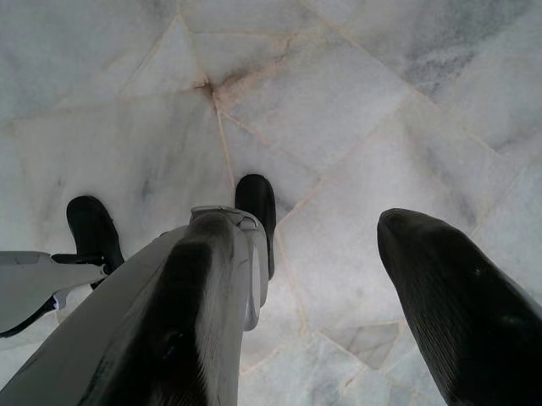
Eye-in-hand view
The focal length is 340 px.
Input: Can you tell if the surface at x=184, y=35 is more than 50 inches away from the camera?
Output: Nope.
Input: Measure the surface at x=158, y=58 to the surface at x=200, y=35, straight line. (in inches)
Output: ~3.4 inches.
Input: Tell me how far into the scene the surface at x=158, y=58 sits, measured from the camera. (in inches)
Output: ~24.4 inches.
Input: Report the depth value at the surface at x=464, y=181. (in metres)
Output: ~0.645 metres.
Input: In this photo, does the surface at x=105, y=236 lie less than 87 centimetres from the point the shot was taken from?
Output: Yep.
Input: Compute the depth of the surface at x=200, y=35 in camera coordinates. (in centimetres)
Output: ~61.8 centimetres.
